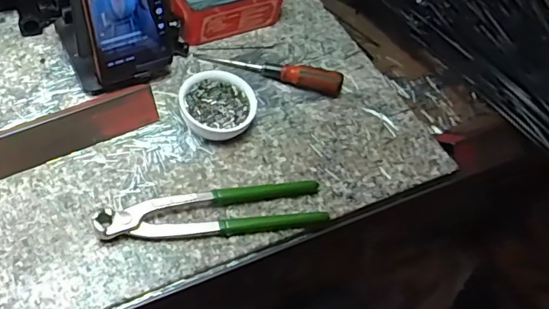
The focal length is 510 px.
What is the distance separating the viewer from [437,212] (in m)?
0.858

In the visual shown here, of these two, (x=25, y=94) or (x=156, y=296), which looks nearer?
(x=156, y=296)

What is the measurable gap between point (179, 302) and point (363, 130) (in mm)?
553

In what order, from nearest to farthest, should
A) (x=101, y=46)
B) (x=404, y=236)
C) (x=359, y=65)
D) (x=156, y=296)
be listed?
(x=156, y=296)
(x=101, y=46)
(x=359, y=65)
(x=404, y=236)

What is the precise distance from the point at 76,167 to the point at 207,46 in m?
0.211

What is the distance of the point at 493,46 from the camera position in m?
0.625

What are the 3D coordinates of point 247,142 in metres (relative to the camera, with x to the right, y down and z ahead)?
(-0.029, -0.011, 0.502)

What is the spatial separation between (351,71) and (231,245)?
257mm

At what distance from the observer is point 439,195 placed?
0.840 m

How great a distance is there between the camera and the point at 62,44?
0.513 m

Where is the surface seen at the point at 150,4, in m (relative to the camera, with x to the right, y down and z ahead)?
(-0.116, -0.140, 0.466)

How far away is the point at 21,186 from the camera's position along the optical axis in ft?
1.356

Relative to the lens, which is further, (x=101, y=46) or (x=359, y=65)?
(x=359, y=65)

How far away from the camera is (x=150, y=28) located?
475 mm

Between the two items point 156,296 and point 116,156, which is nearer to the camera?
point 156,296

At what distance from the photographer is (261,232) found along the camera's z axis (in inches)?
17.71

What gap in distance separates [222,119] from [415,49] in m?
0.291

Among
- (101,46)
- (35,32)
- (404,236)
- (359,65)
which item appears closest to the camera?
(101,46)

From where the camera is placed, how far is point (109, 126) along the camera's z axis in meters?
0.464

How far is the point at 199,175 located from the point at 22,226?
163 mm

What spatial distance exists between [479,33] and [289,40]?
20.8 centimetres

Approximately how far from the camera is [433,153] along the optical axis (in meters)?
0.550

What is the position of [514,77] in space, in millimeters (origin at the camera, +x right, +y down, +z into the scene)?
(246, -82, 614)
